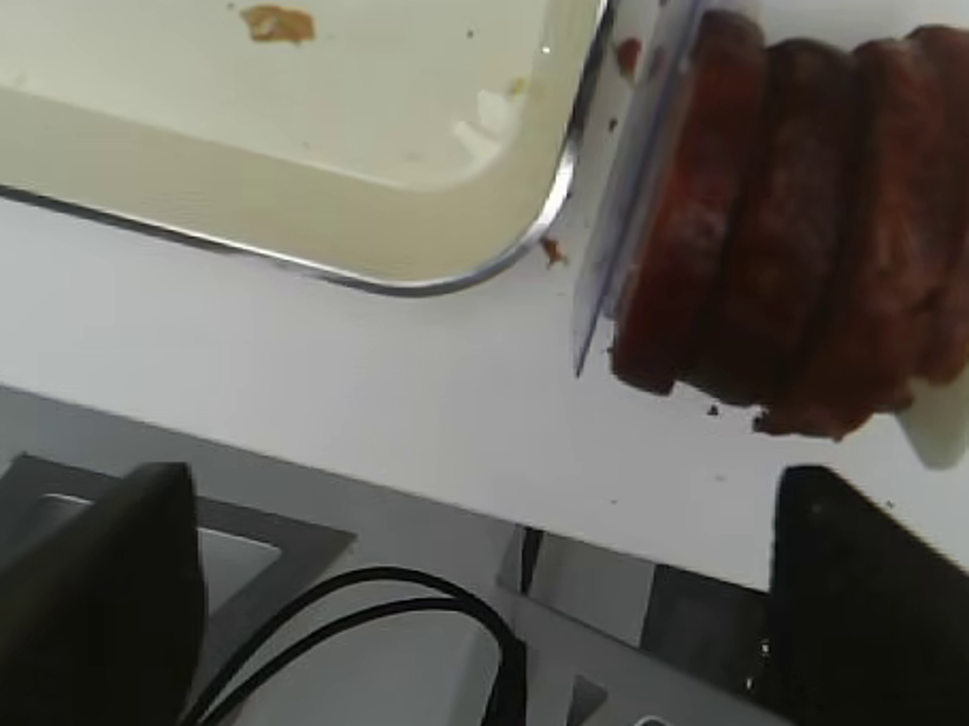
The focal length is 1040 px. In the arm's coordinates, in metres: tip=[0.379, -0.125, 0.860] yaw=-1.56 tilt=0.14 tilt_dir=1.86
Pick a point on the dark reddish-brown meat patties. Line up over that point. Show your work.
Dark reddish-brown meat patties: at (823, 224)
Where the gripper would land: (548, 233)
Error right in the image ≈ 0.039 m
Error up in the image ≈ 0.028 m
Image right, in the arm's axes = (cos(yaw), sin(yaw)) = (cos(-1.56), sin(-1.56)) = (0.011, -1.000)
Image up, in the arm's axes = (-sin(yaw), cos(yaw)) = (1.000, 0.011)
Move = error right × image right + error up × image up = 0.039 × (0.011, -1.000) + 0.028 × (1.000, 0.011) = (0.028, -0.039) m
New position = tip + move = (0.379, -0.125) + (0.028, -0.039) = (0.407, -0.164) m
Distance to move = √(0.028² + (-0.039)²) = 0.048 m
Already lined up (within 0.02 m)? 0.048 ≥ 0.02, so no
